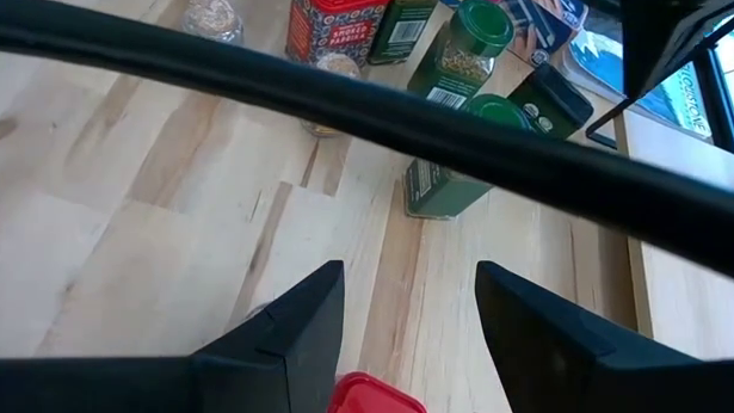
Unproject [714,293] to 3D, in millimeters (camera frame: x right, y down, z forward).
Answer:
(290, 72, 311)

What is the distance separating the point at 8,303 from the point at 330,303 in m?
0.234

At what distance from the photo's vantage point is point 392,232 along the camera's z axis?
0.300 meters

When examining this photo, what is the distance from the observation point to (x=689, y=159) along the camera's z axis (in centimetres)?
37.4

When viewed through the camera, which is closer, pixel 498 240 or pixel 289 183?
pixel 289 183

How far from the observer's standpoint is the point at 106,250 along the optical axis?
0.788 ft

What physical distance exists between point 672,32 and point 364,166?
0.702 feet

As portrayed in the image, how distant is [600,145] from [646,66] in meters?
0.198

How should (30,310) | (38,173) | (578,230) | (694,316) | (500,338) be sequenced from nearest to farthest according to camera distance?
(500,338) → (30,310) → (38,173) → (694,316) → (578,230)

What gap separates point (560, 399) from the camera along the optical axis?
0.064 metres

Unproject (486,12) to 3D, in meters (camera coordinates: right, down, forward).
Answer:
(0.083, -0.135, 0.267)

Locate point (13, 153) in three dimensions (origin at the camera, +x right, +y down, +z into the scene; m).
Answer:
(-0.223, -0.033, 0.247)

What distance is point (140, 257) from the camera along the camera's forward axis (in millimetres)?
244

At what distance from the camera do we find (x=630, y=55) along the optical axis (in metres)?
0.243

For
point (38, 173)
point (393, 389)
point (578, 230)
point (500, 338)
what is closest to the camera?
point (500, 338)

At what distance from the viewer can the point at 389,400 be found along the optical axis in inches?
6.83

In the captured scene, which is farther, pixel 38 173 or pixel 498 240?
pixel 498 240

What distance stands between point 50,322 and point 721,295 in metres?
0.484

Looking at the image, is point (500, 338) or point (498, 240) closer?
point (500, 338)

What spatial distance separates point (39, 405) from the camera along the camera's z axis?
1.41 inches

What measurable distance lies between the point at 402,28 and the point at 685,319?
32.6 centimetres

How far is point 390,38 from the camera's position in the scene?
1.098ft

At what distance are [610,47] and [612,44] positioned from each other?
1.2 centimetres
